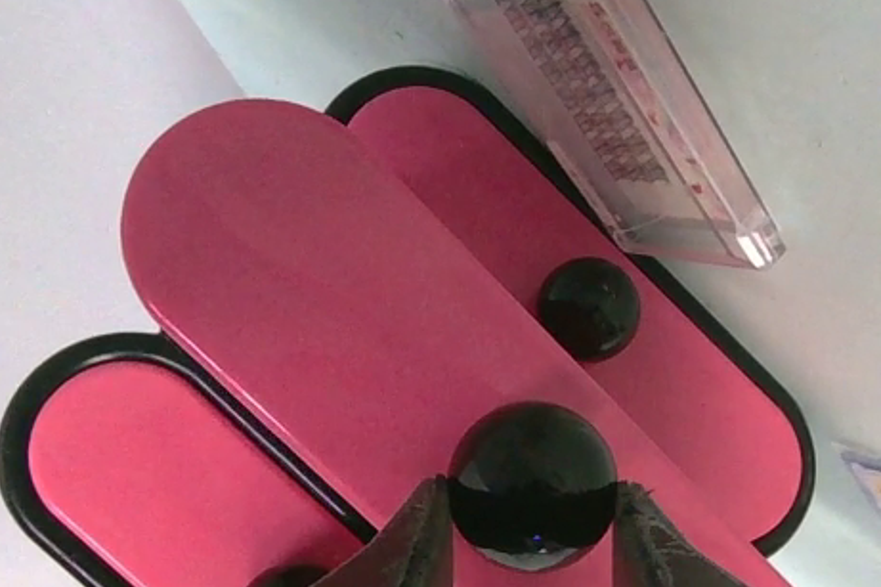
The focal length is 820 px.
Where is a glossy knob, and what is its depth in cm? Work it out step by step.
Position in the image: (589, 310)
Edge pixels: (555, 270), (628, 343)
Span in the image = sqrt((628 - 555)^2 + (343 - 270)^2) = 103 px
True span ≈ 3.1 cm
Depth = focal length * true span / span in the image = 820 * 3.1 / 103 = 24.7 cm
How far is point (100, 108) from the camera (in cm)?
46.2
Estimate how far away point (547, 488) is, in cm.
14.3
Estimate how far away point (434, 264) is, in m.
0.166
